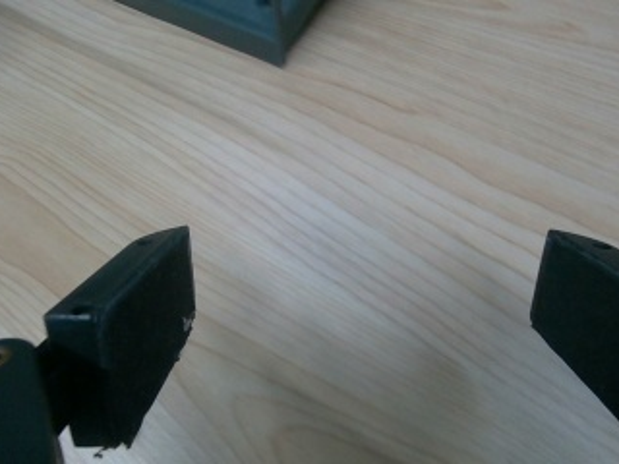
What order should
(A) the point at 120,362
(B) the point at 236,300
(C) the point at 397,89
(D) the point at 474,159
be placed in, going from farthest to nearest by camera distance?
1. (C) the point at 397,89
2. (D) the point at 474,159
3. (B) the point at 236,300
4. (A) the point at 120,362

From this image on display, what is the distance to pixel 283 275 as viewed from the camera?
0.465 ft

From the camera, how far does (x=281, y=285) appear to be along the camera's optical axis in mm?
140

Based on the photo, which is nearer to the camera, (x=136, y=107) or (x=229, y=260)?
(x=229, y=260)

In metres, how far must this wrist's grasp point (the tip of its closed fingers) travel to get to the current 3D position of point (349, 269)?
0.03

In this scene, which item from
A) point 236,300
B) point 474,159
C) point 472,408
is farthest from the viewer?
point 474,159

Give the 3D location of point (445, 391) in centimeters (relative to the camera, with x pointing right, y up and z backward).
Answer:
(3.9, -4.6, -11.9)

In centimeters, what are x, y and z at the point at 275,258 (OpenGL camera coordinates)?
(-1.1, -0.9, -14.5)

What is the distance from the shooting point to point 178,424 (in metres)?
0.12

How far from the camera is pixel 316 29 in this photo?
0.695 feet

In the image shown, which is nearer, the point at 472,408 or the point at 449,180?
the point at 472,408

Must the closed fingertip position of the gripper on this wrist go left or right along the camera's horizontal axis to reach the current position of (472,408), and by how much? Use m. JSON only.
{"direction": "right", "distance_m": 0.034}

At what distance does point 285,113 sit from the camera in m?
0.18

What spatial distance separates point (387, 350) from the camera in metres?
0.13

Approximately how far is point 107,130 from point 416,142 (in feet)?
0.43

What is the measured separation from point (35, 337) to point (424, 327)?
4.79 inches

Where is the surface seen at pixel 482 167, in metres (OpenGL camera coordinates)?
(0.067, 0.025, -0.160)

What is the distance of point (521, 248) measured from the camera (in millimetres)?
141

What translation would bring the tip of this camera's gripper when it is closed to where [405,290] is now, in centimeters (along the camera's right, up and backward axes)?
(1.9, -1.3, -2.3)

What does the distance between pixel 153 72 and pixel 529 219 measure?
0.18 metres

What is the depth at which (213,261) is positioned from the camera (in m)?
0.15

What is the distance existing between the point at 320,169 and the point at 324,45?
7.8cm

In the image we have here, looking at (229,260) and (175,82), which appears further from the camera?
(175,82)

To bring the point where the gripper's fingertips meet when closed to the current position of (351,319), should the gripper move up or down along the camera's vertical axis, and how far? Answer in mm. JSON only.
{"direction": "down", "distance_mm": 21}

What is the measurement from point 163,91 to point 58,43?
2.93 inches

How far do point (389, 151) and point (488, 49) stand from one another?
82 mm

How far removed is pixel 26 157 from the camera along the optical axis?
17.7cm
